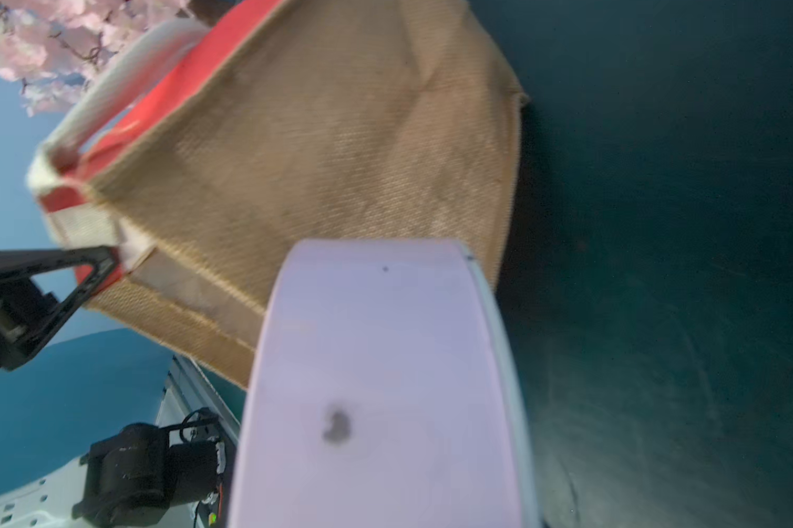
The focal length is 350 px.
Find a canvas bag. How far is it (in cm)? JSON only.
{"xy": [330, 117], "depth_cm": 17.7}
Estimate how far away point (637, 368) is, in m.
0.198
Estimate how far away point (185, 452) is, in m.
0.465
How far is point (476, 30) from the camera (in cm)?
25.4
